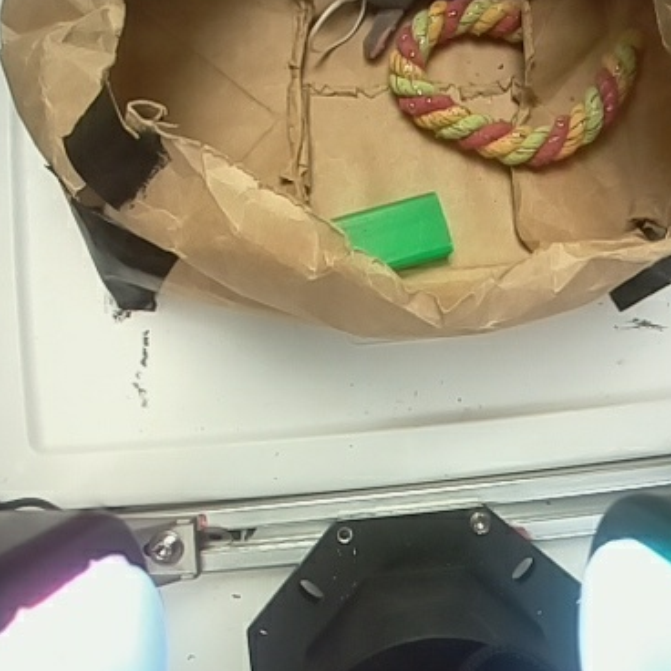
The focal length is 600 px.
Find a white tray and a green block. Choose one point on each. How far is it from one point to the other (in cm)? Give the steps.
White tray: pixel (338, 405), depth ≈ 28.4 cm
Green block: pixel (396, 232), depth ≈ 27.5 cm
Offset across the image ≈ 8.4 cm
Depth offset = 28.4 - 27.5 = 0.9 cm
Distance = √(offset across the image² + depth offset²) = √(8.4² + 0.9²) = 8.4 cm
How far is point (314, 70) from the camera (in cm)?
29.2
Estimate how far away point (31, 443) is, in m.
0.286
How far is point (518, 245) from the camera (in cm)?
28.7
